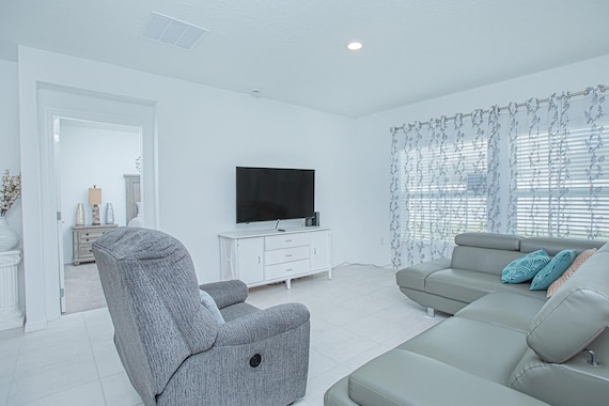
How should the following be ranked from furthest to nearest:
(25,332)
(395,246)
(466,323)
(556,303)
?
(395,246) > (25,332) > (466,323) > (556,303)

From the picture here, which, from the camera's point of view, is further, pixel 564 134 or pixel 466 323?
pixel 564 134

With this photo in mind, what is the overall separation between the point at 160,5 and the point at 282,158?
2548mm

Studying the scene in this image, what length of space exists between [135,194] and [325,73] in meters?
4.79

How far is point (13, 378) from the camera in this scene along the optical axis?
2171 mm

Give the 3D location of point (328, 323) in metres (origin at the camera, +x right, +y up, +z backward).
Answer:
(0.23, -1.15, -2.97)

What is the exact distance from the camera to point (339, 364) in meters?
2.24

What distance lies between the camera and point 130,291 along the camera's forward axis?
127 cm

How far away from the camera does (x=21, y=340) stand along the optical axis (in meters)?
2.76

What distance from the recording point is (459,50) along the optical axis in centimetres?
293

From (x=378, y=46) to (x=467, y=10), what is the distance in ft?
2.50

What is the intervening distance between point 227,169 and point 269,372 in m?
2.88

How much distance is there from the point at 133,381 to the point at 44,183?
2374 mm

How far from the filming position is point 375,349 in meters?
2.42

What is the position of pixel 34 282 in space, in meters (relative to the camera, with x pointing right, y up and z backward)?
(-2.52, -0.75, -3.01)

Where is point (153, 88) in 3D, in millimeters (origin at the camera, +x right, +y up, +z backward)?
(-1651, 1256, -3514)

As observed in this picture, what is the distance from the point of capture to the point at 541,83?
346 cm

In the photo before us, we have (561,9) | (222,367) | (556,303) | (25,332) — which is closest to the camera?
(556,303)

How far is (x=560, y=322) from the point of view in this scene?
1.05m

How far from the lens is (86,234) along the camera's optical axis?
565cm

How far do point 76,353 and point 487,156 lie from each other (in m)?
4.66

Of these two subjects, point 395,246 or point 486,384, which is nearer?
point 486,384
